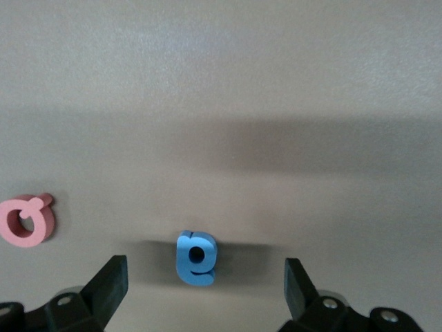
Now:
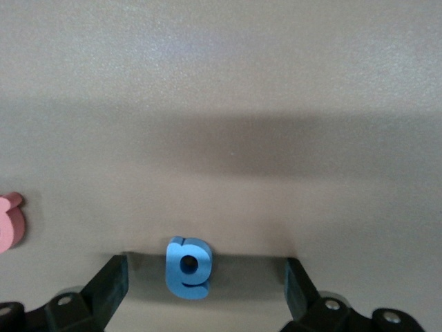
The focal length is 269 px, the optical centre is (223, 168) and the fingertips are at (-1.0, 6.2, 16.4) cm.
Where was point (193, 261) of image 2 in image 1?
[200, 251]
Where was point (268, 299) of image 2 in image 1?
[270, 284]
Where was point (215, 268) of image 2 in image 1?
[219, 257]
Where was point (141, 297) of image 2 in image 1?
[156, 282]
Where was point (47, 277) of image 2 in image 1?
[73, 267]
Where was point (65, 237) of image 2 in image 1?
[89, 232]
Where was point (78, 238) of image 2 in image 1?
[100, 233]
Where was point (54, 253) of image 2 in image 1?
[79, 246]
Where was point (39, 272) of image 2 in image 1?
[66, 263]
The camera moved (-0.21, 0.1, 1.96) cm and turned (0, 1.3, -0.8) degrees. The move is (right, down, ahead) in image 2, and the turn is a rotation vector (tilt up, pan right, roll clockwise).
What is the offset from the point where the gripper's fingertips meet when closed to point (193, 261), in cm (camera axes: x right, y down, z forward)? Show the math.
Match in image 1: (200, 251)
Lens distortion: small
Without the rotation = (200, 251) rotated by (0, -1.3, 0.8) degrees = (193, 251)
Parallax in y = 251 − 261 = -10 px
Pixels from centre = 251 − 168 = 83 px
Depth = (focal length × move down − pixels from centre × move ahead) ÷ parallax = (269 × 0.1 − 83 × 1.96) ÷ (-10) = (26.9 − 162.68) ÷ (-10) = -135.78 ÷ (-10) = 13.6 cm
Right of the camera = (x − centre x) × depth ÷ focal length = (193 − 223) × 13.6 ÷ 269 = -1.5 cm
Down from the camera = (y − centre y) × depth ÷ focal length = (261 − 168) × 13.6 ÷ 269 = 4.7 cm
From the fingertips = (right, down, depth) − fingertips = (-1.5, 4.7, 13.6) − (-1.0, 6.2, 16.4) = (-0.5, -1.5, -2.8) cm
Between the fingers? maybe
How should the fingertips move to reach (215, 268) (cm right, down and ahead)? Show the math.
Match in image 1: (219, 257)
Lens distortion: small, but the shift is too small to rely on once the turn is undone
Depth ≈ 14.6 cm
Right of the camera = (x − centre x) × depth ÷ focal length = (215 − 223) × 14.6 ÷ 269 = -0.4 cm
Down from the camera = (y − centre y) × depth ÷ focal length = (268 − 168) × 14.6 ÷ 269 = 5.4 cm
From the fingertips = (right, down, depth) − fingertips = (-0.4, 5.4, 14.6) − (-1.0, 6.2, 16.4) = (0.6, -0.8, -1.8) cm
Between the fingers? yes
